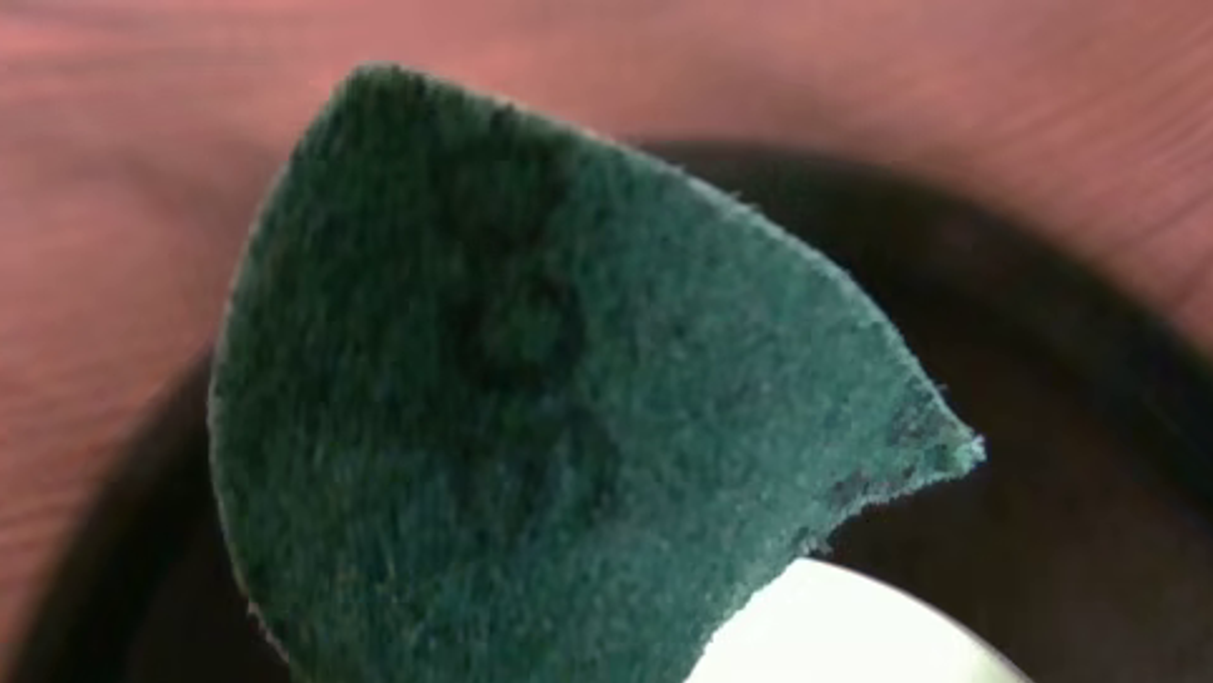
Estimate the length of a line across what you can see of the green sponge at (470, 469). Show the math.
Physical span ≈ 5.3 cm
Endpoints: (288, 659), (730, 199)
Span in pixels = √((730 − 288)² + (659 − 199)²) = 638 px
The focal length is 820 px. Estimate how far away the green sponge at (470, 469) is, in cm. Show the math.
Depth = focal length × physical span ÷ span in pixels = 820 × 5.3 ÷ 638 = 6.8 cm
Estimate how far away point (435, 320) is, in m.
0.065
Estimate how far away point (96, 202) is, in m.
0.207
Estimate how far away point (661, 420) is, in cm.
6.5
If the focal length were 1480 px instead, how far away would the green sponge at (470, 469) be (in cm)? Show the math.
Depth = focal length × physical span ÷ span in pixels = 1480 × 5.3 ÷ 638 = 12.3 cm
